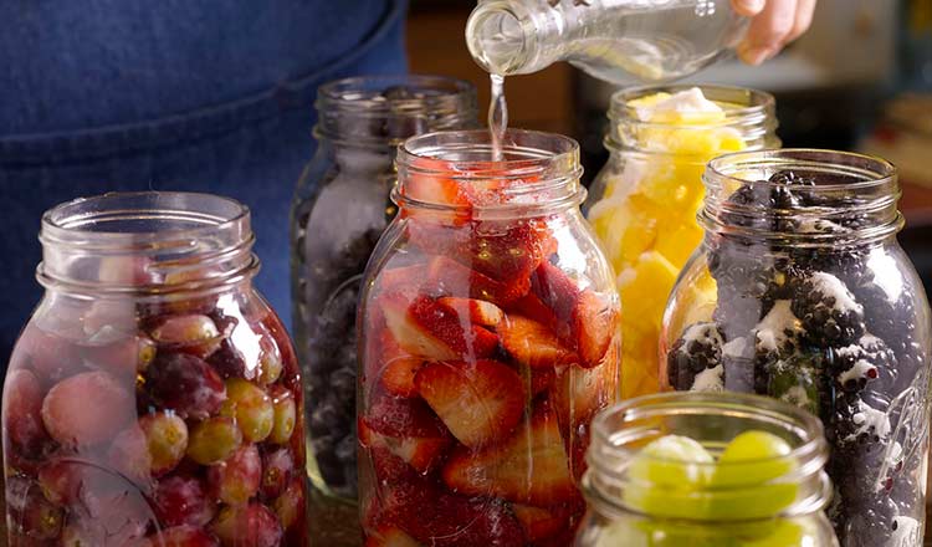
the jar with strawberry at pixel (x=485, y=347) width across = 90 millimetres
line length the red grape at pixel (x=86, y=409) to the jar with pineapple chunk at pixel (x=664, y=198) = 260 millimetres
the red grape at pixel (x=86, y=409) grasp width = 23 millimetres
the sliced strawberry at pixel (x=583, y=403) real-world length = 49 millimetres
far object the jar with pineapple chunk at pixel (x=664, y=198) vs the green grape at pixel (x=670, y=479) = The jar with pineapple chunk
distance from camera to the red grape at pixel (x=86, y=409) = 669 millimetres
